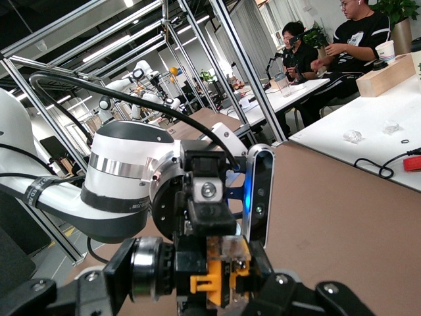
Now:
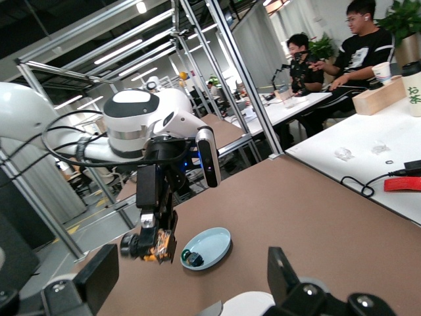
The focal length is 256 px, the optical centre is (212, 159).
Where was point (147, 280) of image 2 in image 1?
hidden
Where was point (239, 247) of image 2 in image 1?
hidden
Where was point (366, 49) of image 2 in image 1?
[361, 33]
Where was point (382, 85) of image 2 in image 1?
[387, 65]
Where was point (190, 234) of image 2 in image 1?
hidden
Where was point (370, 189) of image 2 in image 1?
[388, 170]
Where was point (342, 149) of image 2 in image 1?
[351, 131]
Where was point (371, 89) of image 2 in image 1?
[376, 69]
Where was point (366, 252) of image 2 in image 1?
[396, 236]
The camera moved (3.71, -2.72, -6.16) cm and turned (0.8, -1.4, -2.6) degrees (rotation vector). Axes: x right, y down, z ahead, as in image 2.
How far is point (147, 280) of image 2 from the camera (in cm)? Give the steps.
Same point in image 1: hidden, so can't triangulate
Depth by eye ~ 86.4 cm
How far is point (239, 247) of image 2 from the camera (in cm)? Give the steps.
Same point in image 1: hidden, so can't triangulate
Depth by eye ~ 79.7 cm
